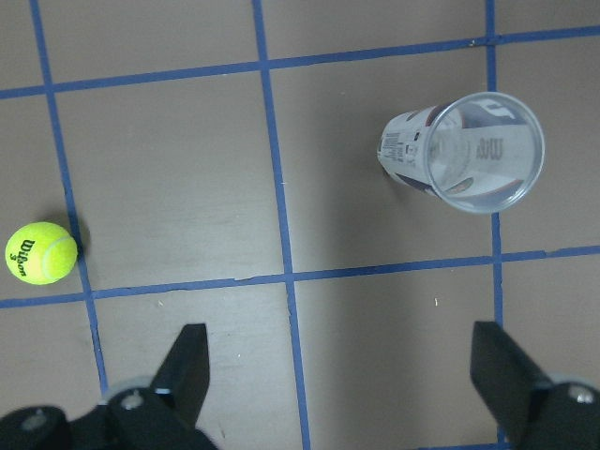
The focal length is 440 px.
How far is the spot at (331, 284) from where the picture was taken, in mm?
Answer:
I'd estimate 505 mm.
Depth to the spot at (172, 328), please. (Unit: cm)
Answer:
Its depth is about 51.7 cm.
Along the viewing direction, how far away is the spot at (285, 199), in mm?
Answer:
It's about 490 mm away.
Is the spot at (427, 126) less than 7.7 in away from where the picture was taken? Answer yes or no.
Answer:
no
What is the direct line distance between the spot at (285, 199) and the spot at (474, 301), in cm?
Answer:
They're about 24.8 cm apart.
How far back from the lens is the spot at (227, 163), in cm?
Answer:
Looks like 48.4 cm.
